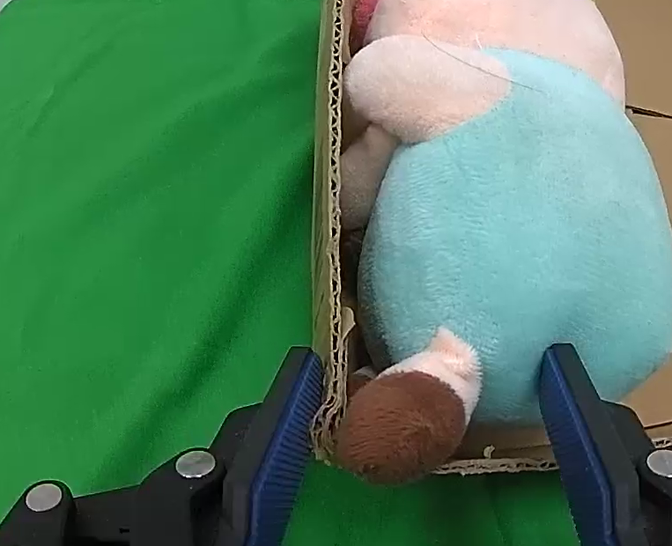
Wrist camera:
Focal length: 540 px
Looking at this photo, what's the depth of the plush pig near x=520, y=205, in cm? 11.8 cm
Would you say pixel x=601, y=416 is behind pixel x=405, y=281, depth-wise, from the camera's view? no
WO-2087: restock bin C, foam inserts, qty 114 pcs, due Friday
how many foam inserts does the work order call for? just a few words 114 pcs
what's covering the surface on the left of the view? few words Green cloth
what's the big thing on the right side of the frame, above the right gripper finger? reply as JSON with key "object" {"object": "plush toy"}
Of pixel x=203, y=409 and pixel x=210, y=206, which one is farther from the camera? pixel x=210, y=206
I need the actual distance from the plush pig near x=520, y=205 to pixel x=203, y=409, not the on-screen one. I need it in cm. 13.6 cm
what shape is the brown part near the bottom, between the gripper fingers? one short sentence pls It's rounded, like a stubby ball.
